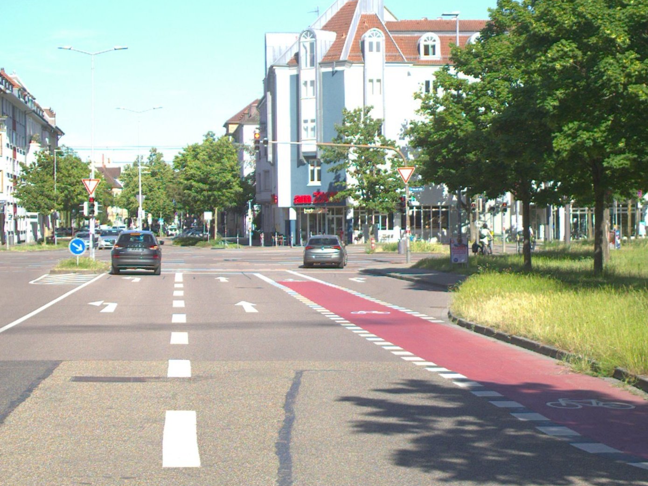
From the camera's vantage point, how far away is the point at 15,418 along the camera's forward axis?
43.3 feet

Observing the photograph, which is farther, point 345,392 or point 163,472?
point 345,392

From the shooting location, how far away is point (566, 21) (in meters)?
36.4

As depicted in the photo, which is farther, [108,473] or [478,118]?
[478,118]

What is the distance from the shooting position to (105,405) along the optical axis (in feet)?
46.4

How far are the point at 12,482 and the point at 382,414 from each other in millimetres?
4514

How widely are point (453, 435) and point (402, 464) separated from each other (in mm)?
1575

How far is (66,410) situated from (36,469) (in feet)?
11.2

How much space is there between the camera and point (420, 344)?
22758 mm

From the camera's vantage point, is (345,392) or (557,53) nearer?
(345,392)

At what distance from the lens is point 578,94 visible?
37058 millimetres

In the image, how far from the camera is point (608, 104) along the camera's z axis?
37.9 metres

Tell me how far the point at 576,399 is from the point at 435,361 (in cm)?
474

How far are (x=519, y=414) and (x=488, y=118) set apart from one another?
39.1 meters

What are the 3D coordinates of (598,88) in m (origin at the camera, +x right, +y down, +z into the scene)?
(6.36, -3.55, 37.10)

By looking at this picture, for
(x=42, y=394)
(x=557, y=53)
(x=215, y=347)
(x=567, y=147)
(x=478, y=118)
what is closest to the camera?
(x=42, y=394)

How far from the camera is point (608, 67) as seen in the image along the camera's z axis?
117ft

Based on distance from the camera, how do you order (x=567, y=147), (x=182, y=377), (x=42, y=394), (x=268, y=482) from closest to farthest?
1. (x=268, y=482)
2. (x=42, y=394)
3. (x=182, y=377)
4. (x=567, y=147)

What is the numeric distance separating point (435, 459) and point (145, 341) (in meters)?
11.8

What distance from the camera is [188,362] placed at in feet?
61.6

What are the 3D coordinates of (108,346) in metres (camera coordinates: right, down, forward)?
(-2.89, 1.39, 21.48)

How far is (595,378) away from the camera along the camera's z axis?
17390 millimetres

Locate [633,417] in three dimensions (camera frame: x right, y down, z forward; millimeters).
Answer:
(2629, 1476, 13599)
